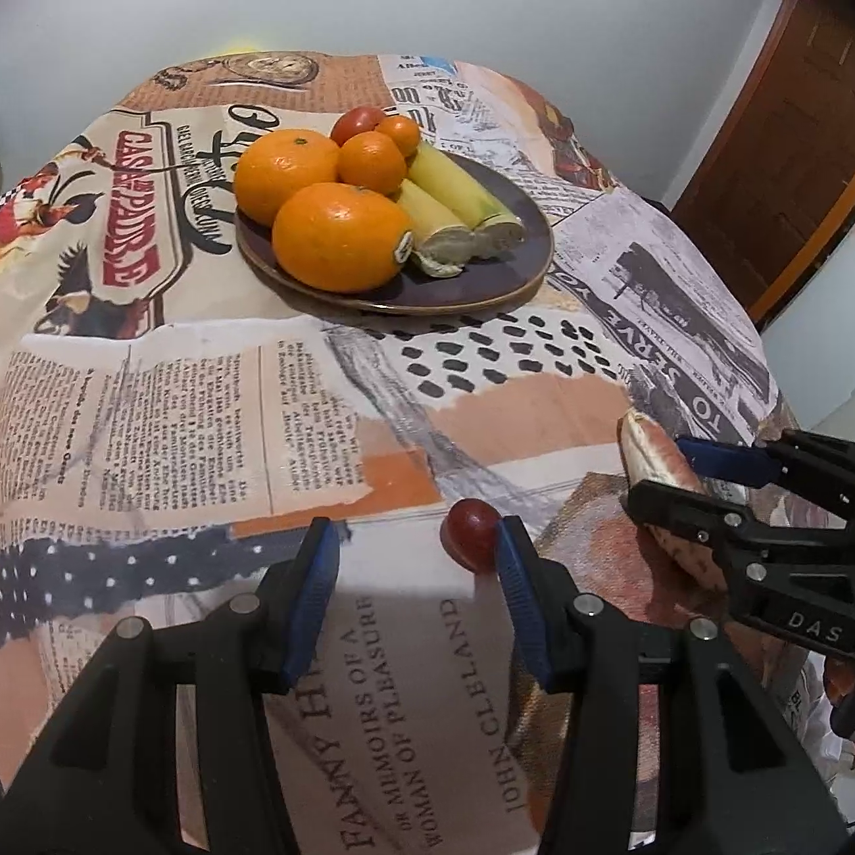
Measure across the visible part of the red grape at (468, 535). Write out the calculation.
Real span ≈ 2.4 cm
Endpoints: (465, 569), (473, 498)
Span in the image = √((473 − 465)² + (569 − 498)²) = 71 px
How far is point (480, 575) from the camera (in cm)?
12.8
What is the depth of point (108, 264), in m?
0.167
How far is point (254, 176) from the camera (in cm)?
16.6
